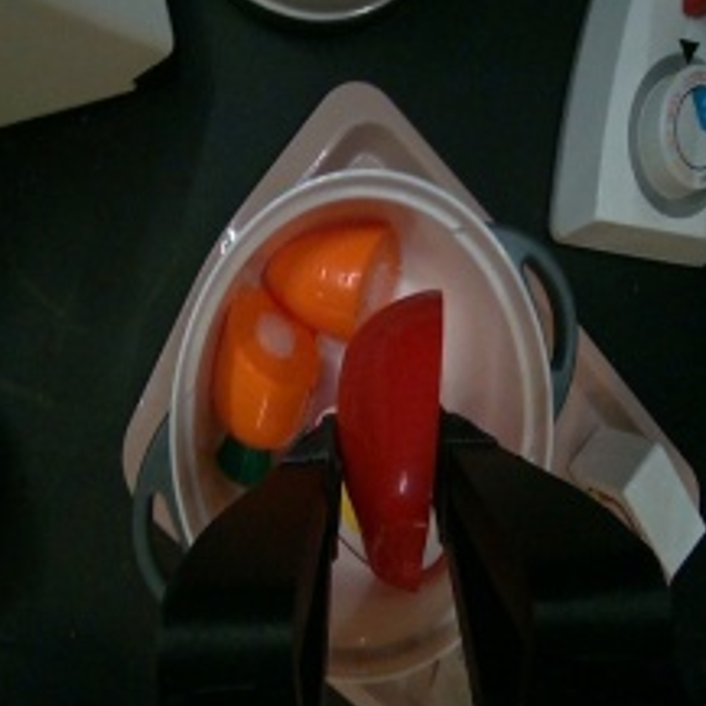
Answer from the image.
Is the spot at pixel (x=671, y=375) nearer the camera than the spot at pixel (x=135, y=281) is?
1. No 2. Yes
1.
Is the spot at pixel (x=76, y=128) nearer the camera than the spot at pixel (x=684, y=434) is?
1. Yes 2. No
1.
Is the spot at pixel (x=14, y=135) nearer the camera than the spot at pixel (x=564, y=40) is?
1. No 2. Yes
2.
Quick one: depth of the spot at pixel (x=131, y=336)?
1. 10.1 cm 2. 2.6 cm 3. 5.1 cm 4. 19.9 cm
4.
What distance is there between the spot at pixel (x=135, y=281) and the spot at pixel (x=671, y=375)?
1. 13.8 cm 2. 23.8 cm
2.
